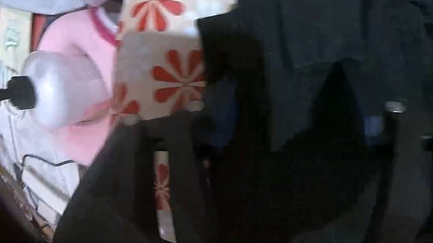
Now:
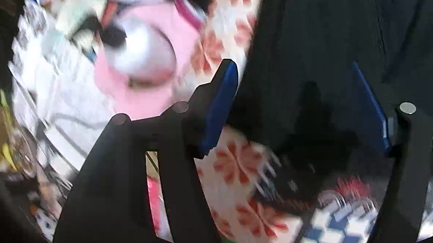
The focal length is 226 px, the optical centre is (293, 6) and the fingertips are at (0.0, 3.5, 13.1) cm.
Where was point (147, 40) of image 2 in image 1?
[57, 82]
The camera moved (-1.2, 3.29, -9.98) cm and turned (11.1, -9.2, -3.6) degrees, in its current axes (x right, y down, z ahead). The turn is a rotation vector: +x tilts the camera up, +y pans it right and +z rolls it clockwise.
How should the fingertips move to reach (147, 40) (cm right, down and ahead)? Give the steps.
Same point in image 1: (57, 82)
Lens distortion: too large to triangulate
Depth ≈ 21.3 cm
Right of the camera ≈ -16.4 cm
Down from the camera ≈ 3.9 cm
From the fingertips = (right, down, depth) − fingertips = (-16.4, 3.9, 21.3) − (0.0, 3.5, 13.1) = (-16.4, 0.4, 8.2) cm
Between the fingers? no
